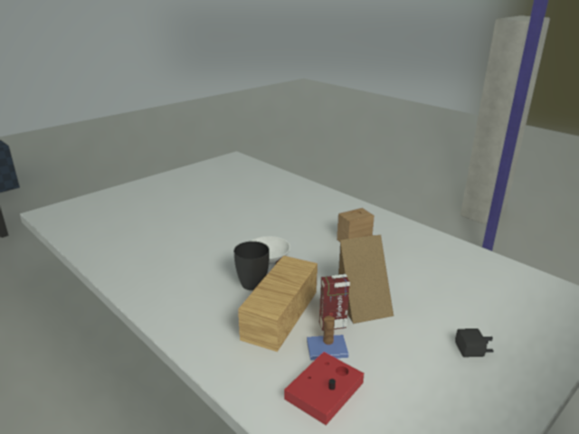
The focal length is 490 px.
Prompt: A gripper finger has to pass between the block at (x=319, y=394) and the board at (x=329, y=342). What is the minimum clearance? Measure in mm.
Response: 5

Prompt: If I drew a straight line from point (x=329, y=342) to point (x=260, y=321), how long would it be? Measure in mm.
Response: 129

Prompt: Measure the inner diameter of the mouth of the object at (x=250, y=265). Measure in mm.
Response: 71

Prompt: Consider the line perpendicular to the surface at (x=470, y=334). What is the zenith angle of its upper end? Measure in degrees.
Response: 0

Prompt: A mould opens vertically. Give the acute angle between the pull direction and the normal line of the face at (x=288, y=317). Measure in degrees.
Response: 90

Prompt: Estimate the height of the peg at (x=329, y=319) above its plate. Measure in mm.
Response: 49

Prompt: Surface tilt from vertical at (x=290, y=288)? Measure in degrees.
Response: 90

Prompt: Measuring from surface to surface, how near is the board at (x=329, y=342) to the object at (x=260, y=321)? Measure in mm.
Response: 35

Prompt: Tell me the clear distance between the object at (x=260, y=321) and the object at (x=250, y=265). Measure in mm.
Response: 24

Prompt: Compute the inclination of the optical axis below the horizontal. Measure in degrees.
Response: 27

